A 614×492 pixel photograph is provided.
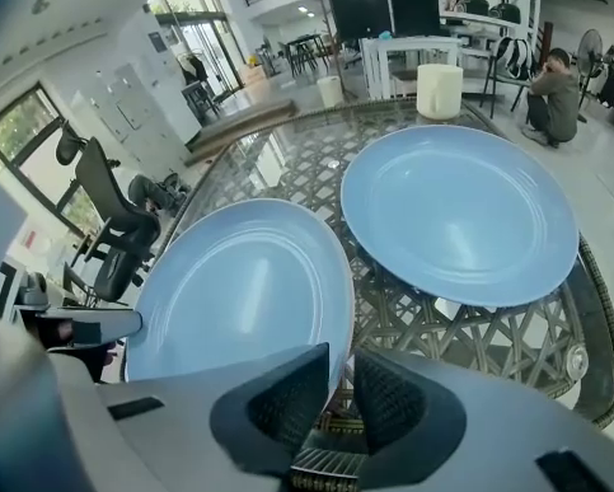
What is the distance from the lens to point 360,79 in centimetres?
201.3

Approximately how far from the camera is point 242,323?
0.159m

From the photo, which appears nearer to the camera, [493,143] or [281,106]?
[493,143]

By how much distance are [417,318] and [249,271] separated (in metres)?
0.153

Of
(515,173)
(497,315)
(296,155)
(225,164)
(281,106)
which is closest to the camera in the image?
(497,315)

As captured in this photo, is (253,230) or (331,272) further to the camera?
(253,230)

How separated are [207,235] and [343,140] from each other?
28.8 centimetres

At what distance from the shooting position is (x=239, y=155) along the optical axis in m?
0.447

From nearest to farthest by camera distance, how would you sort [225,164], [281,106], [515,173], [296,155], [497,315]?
[497,315] < [515,173] < [296,155] < [225,164] < [281,106]

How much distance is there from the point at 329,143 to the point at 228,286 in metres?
0.310

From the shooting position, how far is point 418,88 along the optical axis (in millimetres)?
259

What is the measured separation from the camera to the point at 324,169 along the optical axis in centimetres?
29.9

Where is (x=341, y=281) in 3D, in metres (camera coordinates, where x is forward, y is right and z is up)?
(0.126, 0.023, -0.024)

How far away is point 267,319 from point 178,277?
113 mm

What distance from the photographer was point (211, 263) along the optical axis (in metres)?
0.190

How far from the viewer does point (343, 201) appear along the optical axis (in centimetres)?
18.2

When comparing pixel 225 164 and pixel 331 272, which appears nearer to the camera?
pixel 331 272

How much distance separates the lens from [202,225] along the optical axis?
0.194 m

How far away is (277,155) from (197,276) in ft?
0.953

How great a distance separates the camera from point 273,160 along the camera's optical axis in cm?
37.3

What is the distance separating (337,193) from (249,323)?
0.193 metres

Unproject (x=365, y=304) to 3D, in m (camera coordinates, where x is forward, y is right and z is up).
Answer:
(0.166, 0.053, -0.054)

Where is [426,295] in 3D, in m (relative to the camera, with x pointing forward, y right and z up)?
(0.146, 0.105, -0.045)
